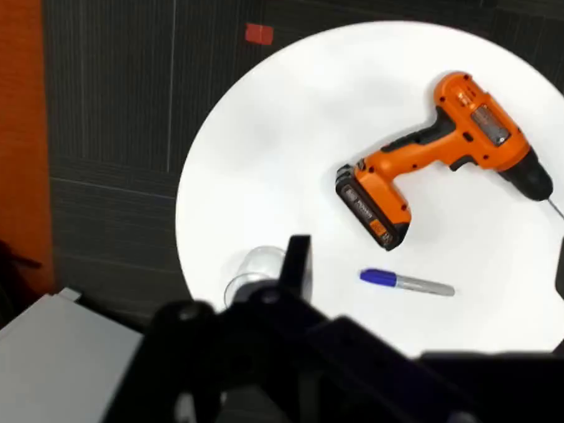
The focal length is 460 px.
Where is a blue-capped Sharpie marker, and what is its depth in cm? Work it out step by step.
Pixel: (375, 275)
Edges: (360, 273), (455, 291)
Apparent size = √((455 − 360)² + (291 − 273)²) = 97 px
Actual size ≈ 14.1 cm
Depth = focal length × actual size / apparent size = 460 × 14.1 / 97 = 66.9 cm
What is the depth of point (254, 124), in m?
0.573
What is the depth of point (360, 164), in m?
0.571
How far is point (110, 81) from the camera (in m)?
1.253
